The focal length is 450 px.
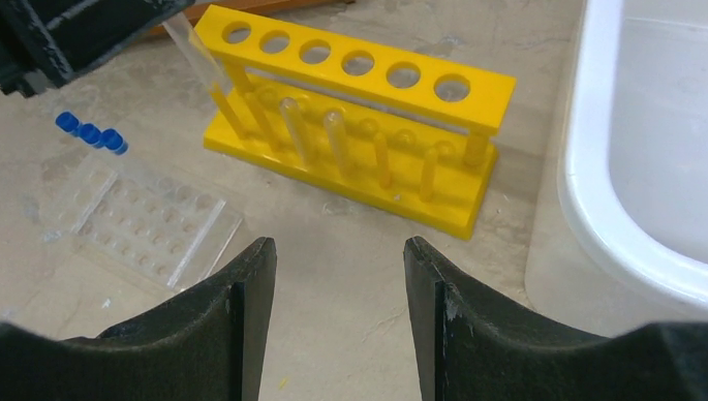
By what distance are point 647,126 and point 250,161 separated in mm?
315

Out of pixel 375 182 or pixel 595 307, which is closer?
pixel 595 307

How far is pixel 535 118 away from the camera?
362 mm

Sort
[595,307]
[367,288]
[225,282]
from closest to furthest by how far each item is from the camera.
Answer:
[225,282]
[595,307]
[367,288]

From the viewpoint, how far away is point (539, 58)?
387 millimetres

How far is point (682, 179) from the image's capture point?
1.067 feet

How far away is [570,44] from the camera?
38.5cm

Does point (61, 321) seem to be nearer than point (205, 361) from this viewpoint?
No

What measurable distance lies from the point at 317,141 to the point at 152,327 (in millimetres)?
293

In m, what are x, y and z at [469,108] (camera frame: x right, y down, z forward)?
(0.068, -0.055, 0.266)

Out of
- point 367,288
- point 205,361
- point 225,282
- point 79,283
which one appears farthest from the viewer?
point 79,283

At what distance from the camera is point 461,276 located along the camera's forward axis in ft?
0.35

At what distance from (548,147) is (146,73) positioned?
1.228 feet

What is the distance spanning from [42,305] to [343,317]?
0.788 feet

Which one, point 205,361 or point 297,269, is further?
point 297,269

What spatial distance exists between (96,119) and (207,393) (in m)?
0.42

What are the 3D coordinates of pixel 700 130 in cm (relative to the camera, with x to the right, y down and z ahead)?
(26.2, -5.3, 34.0)

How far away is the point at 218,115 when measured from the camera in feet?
1.26

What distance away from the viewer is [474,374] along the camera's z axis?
0.07 m

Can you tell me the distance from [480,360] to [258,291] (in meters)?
0.07

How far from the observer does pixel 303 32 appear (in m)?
0.31

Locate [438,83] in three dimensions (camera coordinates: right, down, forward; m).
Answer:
(0.053, -0.074, 0.281)

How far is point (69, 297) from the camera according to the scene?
1.131ft
